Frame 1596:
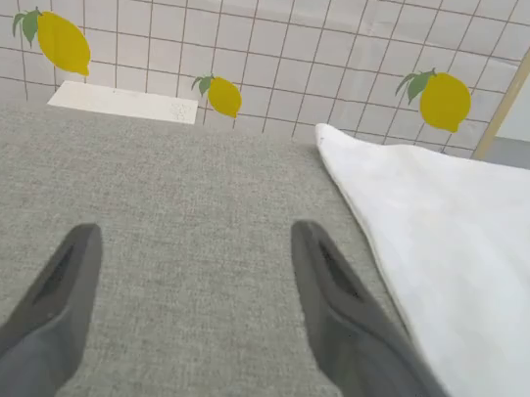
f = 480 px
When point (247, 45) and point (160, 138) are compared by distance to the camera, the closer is point (160, 138).
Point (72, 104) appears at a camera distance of 26.2 inches.
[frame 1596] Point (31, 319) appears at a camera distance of 3.1 inches.
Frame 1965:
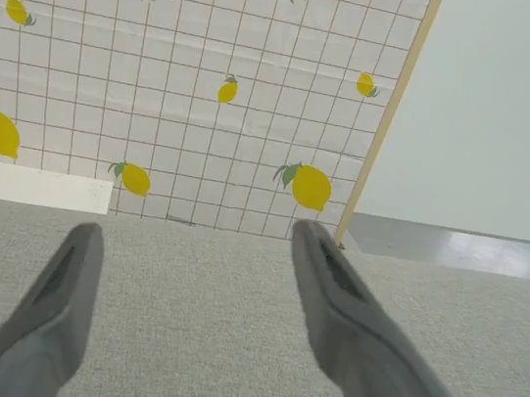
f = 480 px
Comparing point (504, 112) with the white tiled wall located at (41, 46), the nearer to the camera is the white tiled wall located at (41, 46).
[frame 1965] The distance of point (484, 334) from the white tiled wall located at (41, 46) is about 27.9 inches.
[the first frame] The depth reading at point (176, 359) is 5.0 inches.
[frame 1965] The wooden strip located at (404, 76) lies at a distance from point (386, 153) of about 11.5 inches.
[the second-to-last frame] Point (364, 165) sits 9.7 inches from the camera.
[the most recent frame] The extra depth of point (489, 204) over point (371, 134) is 14.0 inches.
